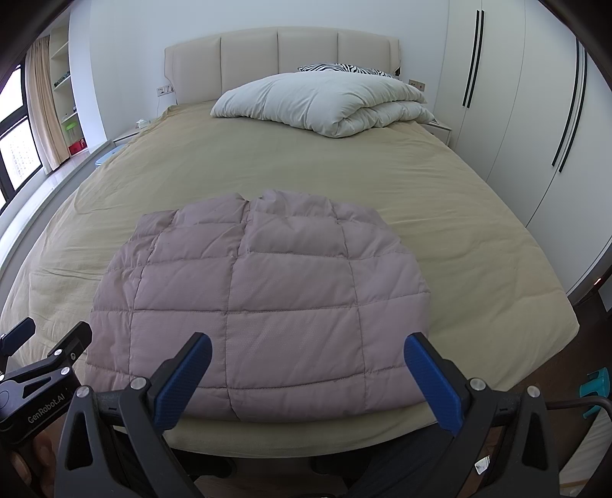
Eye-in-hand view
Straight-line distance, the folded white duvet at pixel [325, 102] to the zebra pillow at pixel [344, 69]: 37 cm.
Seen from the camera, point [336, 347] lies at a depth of 24 cm.
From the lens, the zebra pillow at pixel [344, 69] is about 80 cm away.
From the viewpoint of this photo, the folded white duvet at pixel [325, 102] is 69 cm away.
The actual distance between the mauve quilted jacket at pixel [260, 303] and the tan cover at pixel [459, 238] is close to 45 cm.
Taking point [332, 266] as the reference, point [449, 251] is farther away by 12 cm.
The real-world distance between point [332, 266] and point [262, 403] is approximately 18 cm.
